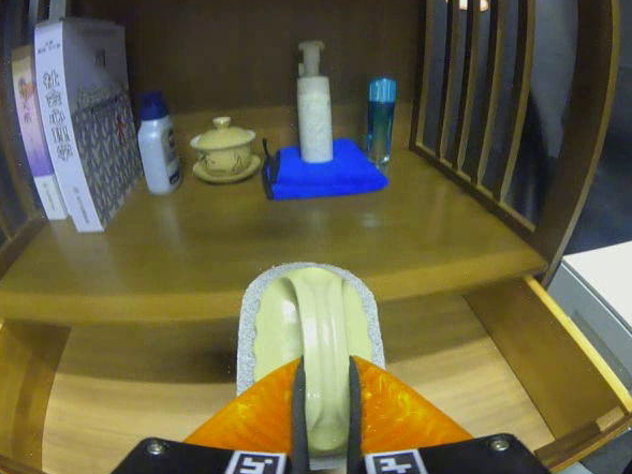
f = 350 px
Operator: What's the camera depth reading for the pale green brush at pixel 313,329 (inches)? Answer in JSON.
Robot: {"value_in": 5.9}
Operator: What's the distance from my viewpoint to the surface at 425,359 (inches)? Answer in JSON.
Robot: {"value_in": 12.4}
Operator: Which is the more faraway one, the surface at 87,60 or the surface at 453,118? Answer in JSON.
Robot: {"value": "surface at 453,118"}
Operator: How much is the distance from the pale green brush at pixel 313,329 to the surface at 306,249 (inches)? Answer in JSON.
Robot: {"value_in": 6.3}
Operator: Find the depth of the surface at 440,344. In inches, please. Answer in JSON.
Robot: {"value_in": 13.0}
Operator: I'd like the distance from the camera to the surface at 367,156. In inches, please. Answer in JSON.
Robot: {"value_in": 18.5}
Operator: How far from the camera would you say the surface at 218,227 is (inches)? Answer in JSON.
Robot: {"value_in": 13.0}
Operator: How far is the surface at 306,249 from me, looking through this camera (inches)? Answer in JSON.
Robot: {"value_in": 12.0}
